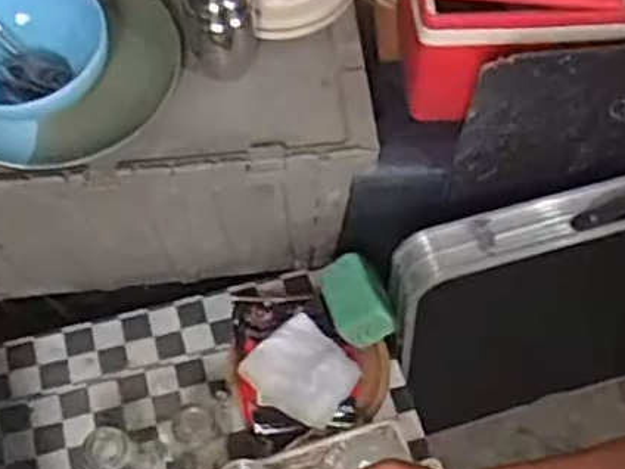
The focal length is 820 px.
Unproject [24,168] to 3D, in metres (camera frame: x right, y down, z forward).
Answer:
(-0.296, -0.065, 0.875)

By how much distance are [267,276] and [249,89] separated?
1.092 feet

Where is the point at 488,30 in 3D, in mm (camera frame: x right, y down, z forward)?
(195, -223, 917)

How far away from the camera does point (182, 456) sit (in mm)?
1034

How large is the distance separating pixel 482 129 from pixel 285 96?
22.9 cm

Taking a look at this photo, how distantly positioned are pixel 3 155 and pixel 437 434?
90.4cm

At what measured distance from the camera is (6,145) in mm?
887

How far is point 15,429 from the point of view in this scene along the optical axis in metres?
1.04

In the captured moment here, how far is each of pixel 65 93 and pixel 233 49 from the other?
185 millimetres

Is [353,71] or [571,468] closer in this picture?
[571,468]

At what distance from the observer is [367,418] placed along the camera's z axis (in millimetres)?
1054

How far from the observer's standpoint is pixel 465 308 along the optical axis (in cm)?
137.6

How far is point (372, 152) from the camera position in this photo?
3.016 ft

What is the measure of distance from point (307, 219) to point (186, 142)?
213mm

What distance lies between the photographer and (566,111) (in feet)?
3.09

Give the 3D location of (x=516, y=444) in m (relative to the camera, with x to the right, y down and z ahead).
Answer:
(0.379, 0.391, 1.479)

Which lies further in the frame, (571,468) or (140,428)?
(140,428)

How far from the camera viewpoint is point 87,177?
890mm

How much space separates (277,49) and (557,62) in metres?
0.31

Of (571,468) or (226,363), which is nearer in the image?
(571,468)

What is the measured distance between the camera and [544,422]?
4.887 ft

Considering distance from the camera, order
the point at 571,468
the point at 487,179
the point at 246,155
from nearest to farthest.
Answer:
the point at 571,468, the point at 246,155, the point at 487,179

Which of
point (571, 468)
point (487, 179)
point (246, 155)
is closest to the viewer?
point (571, 468)
